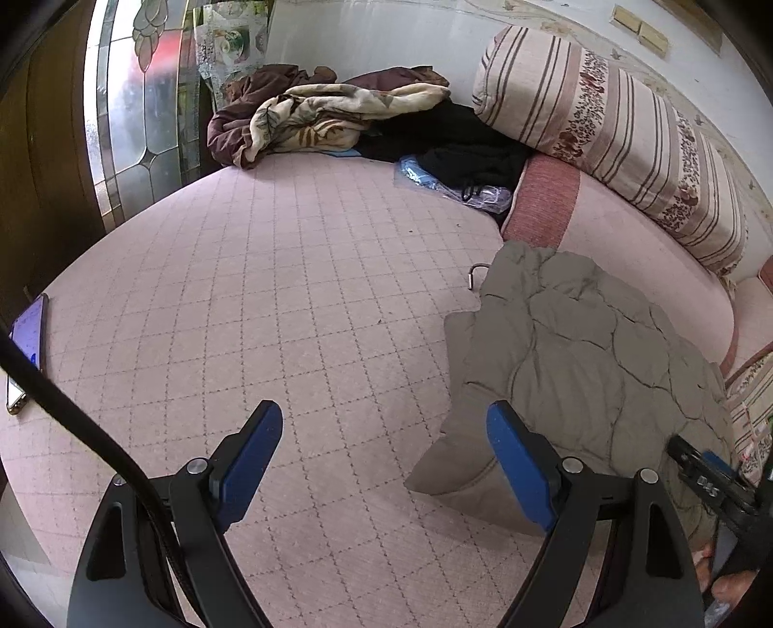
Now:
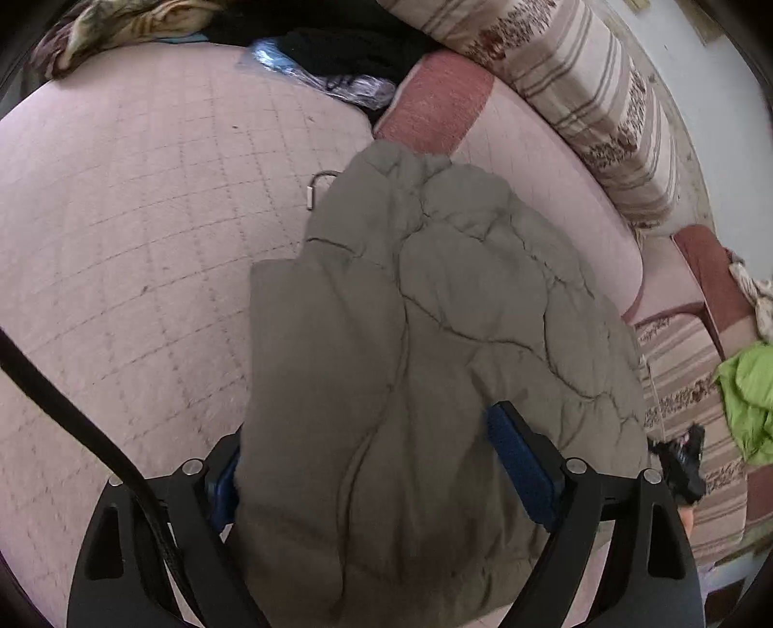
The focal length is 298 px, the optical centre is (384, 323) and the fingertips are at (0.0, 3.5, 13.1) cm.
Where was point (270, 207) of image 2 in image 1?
[446, 286]
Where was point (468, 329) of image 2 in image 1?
[565, 334]
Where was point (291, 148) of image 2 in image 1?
[450, 248]
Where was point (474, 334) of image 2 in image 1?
[569, 336]
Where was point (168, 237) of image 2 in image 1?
[389, 296]
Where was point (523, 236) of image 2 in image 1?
[604, 294]
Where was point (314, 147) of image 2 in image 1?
[465, 247]
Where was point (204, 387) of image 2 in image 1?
[418, 376]
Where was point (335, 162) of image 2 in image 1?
[481, 257]
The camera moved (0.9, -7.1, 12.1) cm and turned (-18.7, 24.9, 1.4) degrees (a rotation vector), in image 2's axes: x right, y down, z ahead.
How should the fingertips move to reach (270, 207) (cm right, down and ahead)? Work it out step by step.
Same point in image 1: (446, 286)
Lens distortion: too large to triangulate
Depth ≈ 20.8 cm
Right of the camera ≈ -9.0 cm
Down from the camera ≈ -9.1 cm
From the fingertips = (right, down, depth) - fingertips = (-9.0, -9.1, 20.8) - (0.0, 3.5, 13.1) = (-9.0, -12.6, 7.7) cm
Is that point where the fingertips would close? no
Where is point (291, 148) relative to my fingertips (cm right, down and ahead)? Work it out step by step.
Same point in image 1: (450, 248)
Lens distortion: too large to triangulate
Depth ≈ 24.7 cm
Right of the camera ≈ -9.3 cm
Down from the camera ≈ -17.3 cm
From the fingertips = (right, down, depth) - fingertips = (-9.3, -17.3, 24.7) - (0.0, 3.5, 13.1) = (-9.3, -20.8, 11.6) cm
Is that point where the fingertips would close? no
